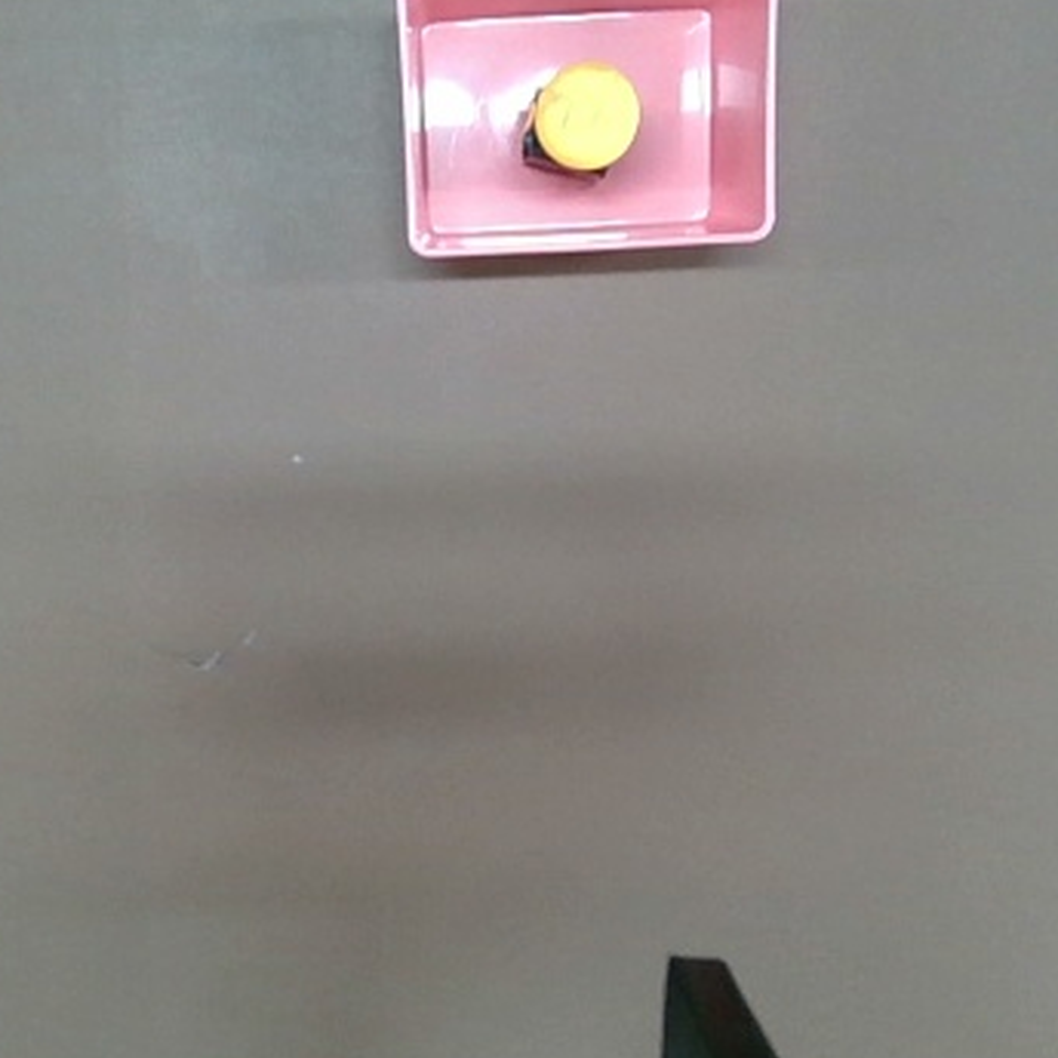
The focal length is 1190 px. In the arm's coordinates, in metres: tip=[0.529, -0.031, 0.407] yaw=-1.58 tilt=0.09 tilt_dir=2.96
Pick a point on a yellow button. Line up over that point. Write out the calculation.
Yellow button: at (585, 112)
Where the gripper would land: (386, 501)
Error right in the image ~ 0.079 m
Error up in the image ~ 0.162 m
Image right, in the arm's axes = (cos(yaw), sin(yaw)) = (cos(-1.58), sin(-1.58)) = (-0.009, -1.000)
Image up, in the arm's axes = (-sin(yaw), cos(yaw)) = (1.000, -0.009)
Move = error right * image right + error up * image up = 0.079 * (-0.009, -1.000) + 0.162 * (1.000, -0.009) = (0.161, -0.080) m
Target = tip + move = (0.529, -0.031) + (0.161, -0.080) = (0.690, -0.111) m
Length of the move = sqrt(0.161**2 + (-0.080)**2) = 0.180 m
Lined up to begin with (within 0.02 m)? 0.180 >= 0.02, so no
